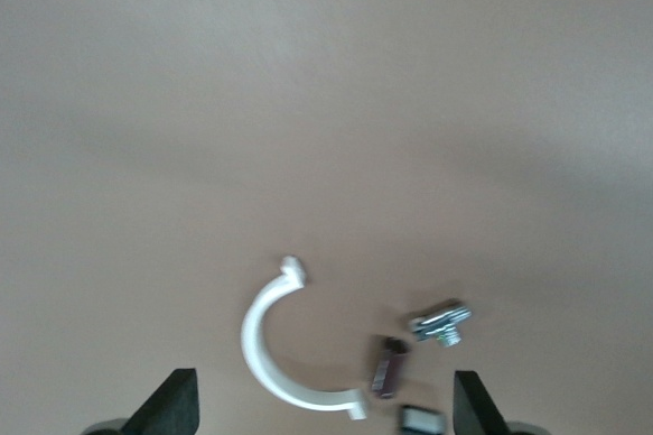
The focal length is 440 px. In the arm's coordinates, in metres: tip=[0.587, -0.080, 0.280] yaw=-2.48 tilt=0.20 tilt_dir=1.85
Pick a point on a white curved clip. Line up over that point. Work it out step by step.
White curved clip: pixel (300, 396)
Spot straight below the gripper: (363, 215)
Gap right in the image ≈ -0.074 m
Gap up in the image ≈ -0.209 m
Image right, in the arm's axes = (cos(yaw), sin(yaw)) = (cos(-2.48), sin(-2.48)) = (-0.789, -0.614)
Image up, in the arm's axes = (-sin(yaw), cos(yaw)) = (0.614, -0.789)
Move = gap right * image right + gap up * image up = -0.074 * (-0.789, -0.614) + (-0.209) * (0.614, -0.789) = (-0.070, 0.210) m
New position = tip + move = (0.587, -0.080) + (-0.070, 0.210) = (0.517, 0.130) m
Length of the move = sqrt((-0.070)^2 + 0.210^2) = 0.221 m
Lined up to begin with (within 0.02 m)? 0.221 >= 0.02, so no
